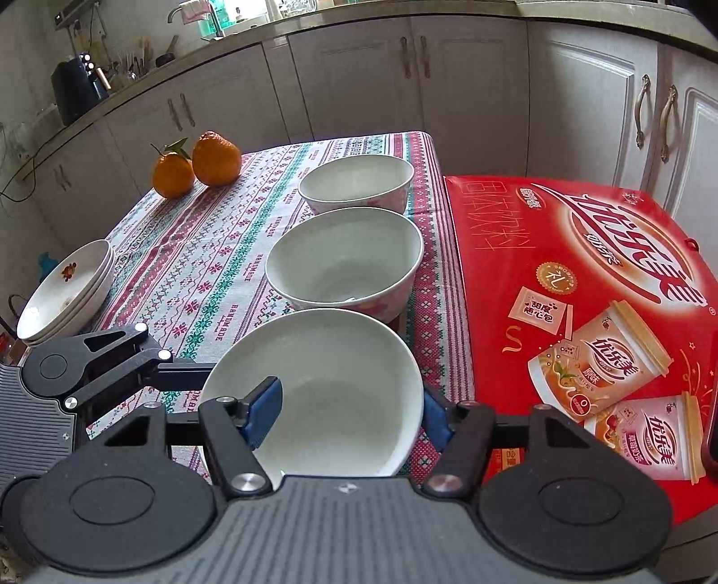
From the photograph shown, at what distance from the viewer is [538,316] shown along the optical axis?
9.11 inches

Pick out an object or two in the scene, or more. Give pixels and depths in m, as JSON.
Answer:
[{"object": "big red box", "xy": [583, 269], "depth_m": 0.250}, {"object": "patterned tablecloth", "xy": [215, 251], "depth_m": 0.352}]

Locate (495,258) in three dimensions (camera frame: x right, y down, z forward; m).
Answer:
(0.134, -0.046, 0.280)

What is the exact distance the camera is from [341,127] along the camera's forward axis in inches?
39.42

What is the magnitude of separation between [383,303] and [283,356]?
0.07 meters

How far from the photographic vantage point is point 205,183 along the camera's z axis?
0.47 metres

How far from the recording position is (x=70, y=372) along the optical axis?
0.414 ft

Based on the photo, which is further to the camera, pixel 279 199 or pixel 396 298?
pixel 279 199

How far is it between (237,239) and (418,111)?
0.87 metres

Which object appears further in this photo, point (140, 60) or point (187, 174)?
point (140, 60)

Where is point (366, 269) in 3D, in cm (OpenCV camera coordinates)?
(1.5, -3.1, 26.3)

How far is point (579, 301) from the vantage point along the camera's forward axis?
0.756 feet

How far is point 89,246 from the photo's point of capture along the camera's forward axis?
0.37m

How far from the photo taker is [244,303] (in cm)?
28.2

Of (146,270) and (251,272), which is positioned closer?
(251,272)

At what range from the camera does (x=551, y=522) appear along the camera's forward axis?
0.133 ft

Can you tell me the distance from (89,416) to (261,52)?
1.11m

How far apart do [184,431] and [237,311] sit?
0.661 feet
